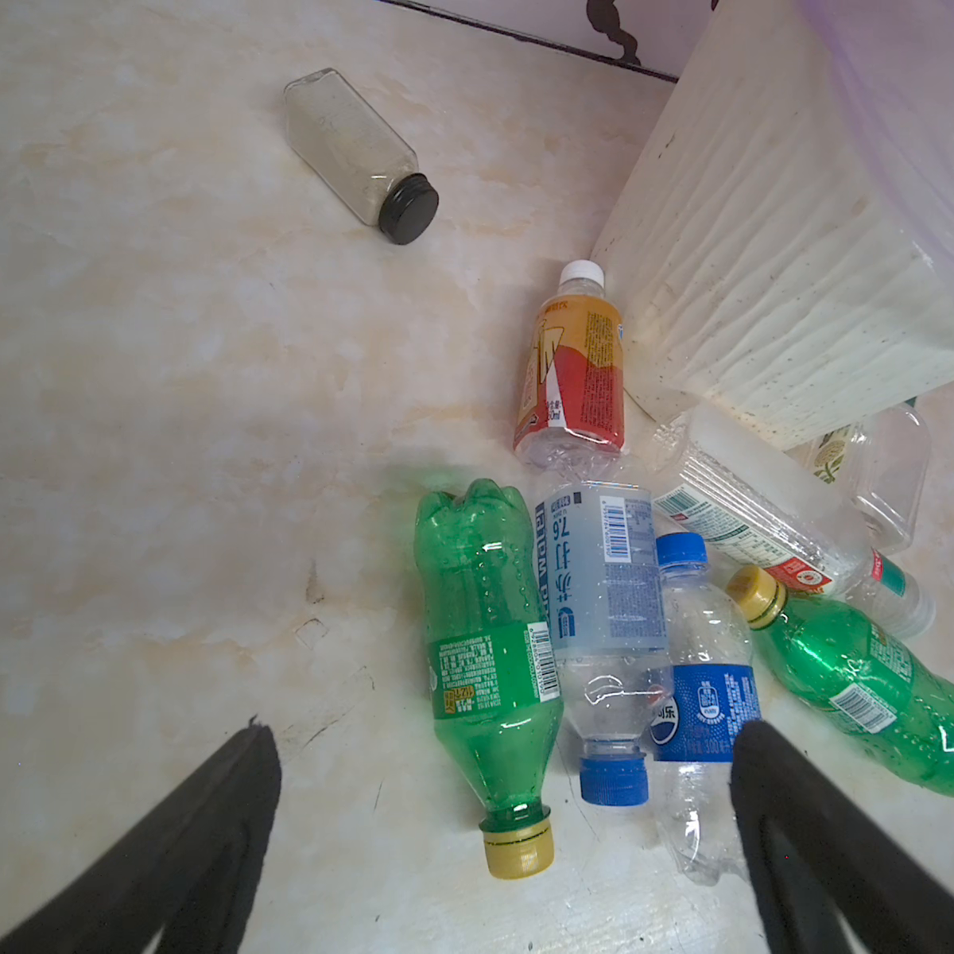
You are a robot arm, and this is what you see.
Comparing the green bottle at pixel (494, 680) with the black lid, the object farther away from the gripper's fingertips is the black lid.
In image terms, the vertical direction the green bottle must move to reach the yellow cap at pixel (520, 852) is down.
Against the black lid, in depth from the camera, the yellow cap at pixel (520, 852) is closer.
